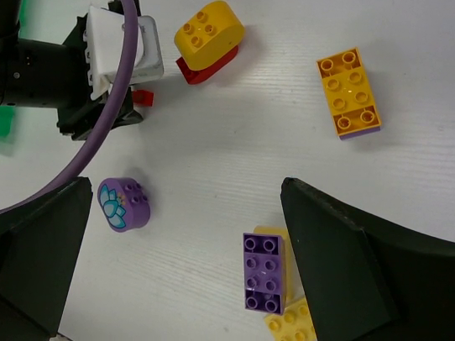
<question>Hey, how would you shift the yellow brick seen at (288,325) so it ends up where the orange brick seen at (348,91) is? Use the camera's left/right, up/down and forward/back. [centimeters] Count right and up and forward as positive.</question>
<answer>3.5, 19.7, -3.4</answer>
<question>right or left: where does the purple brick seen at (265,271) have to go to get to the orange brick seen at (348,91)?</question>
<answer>right</answer>
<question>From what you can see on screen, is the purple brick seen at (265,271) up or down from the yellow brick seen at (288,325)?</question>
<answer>up</answer>
